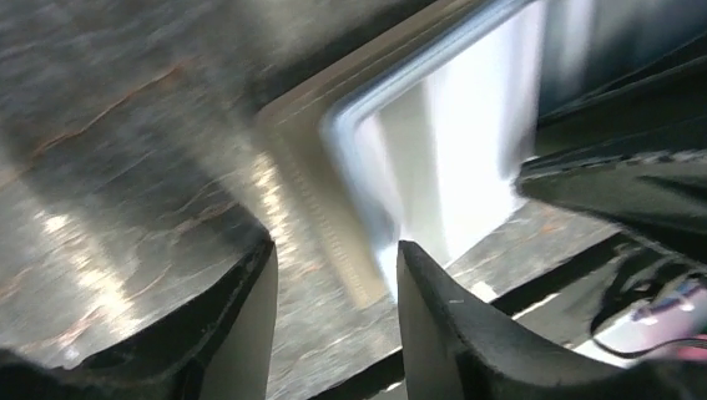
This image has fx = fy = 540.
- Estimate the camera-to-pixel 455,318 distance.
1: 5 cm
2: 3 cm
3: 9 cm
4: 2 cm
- 3
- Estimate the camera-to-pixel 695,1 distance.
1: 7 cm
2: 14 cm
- 2
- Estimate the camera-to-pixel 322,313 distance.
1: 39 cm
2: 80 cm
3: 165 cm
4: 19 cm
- 4
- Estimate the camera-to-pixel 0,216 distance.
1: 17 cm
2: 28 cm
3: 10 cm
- 3
